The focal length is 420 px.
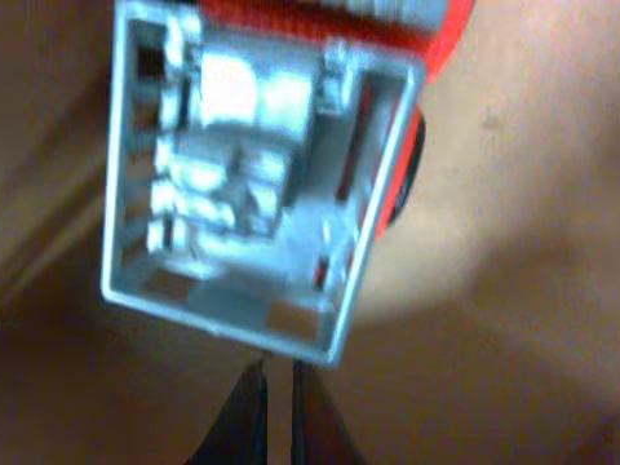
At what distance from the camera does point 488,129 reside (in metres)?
0.128

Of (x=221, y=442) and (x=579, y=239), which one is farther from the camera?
(x=579, y=239)

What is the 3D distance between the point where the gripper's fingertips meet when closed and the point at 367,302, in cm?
5.8

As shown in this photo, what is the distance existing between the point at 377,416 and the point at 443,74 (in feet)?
0.382

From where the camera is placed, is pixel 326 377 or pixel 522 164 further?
pixel 326 377

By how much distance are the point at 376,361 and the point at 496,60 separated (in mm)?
101

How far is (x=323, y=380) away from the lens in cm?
15.1

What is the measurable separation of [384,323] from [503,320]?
0.038 meters

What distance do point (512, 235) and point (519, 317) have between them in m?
0.027

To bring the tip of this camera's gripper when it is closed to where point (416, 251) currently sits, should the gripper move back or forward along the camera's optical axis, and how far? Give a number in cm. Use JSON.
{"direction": "forward", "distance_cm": 4.4}

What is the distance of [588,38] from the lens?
0.397 feet

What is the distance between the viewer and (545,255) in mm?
136

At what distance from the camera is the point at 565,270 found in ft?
0.449

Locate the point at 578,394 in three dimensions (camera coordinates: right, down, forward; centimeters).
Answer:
(8.8, 5.3, 14.7)

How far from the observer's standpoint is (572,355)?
0.472 feet

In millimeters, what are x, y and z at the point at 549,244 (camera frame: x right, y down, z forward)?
(73, 4, 135)

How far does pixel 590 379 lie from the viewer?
5.72 inches

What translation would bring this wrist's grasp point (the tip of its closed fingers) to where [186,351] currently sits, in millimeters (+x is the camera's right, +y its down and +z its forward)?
(-36, 10, 57)

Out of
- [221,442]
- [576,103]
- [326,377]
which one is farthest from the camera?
[326,377]

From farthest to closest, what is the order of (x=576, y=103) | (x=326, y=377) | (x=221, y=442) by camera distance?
1. (x=326, y=377)
2. (x=576, y=103)
3. (x=221, y=442)

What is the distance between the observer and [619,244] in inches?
5.29

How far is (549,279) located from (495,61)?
6.8 centimetres

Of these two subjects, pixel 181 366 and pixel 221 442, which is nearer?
pixel 221 442

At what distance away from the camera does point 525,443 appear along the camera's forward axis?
153 millimetres

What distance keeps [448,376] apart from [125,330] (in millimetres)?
115

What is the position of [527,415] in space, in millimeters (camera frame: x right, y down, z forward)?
(74, 62, 150)

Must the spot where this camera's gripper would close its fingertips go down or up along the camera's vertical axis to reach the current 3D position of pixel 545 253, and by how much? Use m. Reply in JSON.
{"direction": "up", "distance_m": 0.028}
